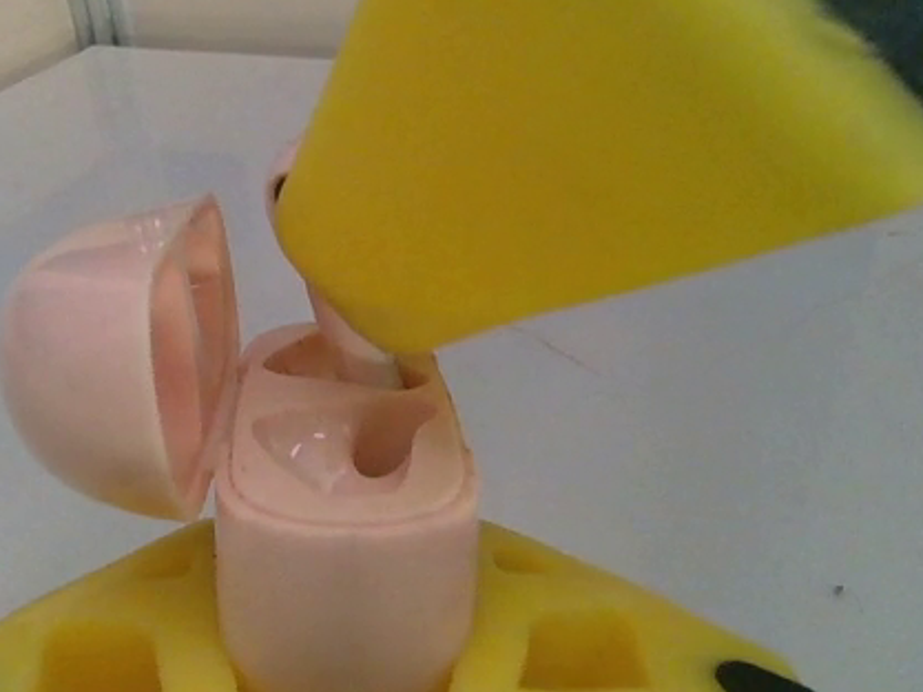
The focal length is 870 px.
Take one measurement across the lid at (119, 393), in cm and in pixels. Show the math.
Actual span ≈ 2.4 cm
Opposite edges: (119, 222), (119, 507)
Span in pixels = 507 - 222 = 285 px
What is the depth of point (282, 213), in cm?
6.7
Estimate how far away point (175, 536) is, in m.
0.08
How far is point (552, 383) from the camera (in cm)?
31.6
